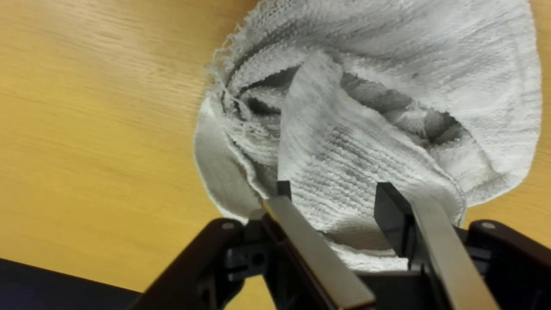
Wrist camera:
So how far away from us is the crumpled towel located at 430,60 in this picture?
0.164 meters
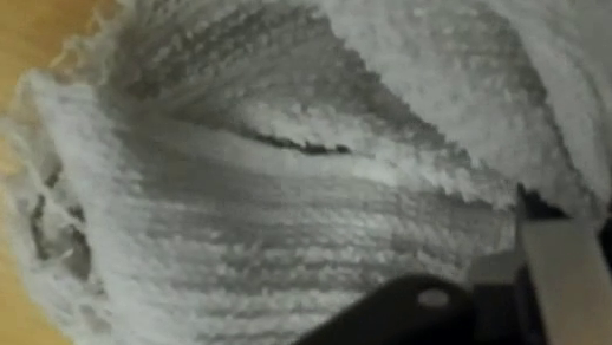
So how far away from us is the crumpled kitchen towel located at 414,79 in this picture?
0.157 meters
